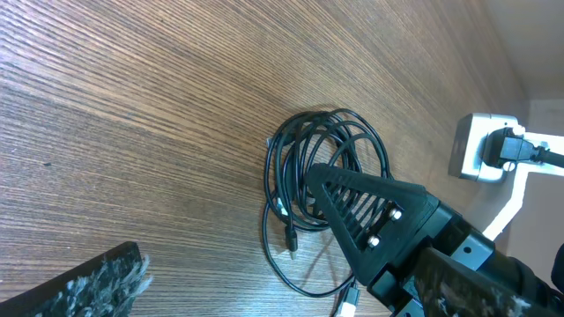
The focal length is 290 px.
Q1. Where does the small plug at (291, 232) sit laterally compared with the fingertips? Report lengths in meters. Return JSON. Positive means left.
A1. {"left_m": -0.008}

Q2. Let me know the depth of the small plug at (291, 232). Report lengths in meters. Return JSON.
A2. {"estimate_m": 0.238}

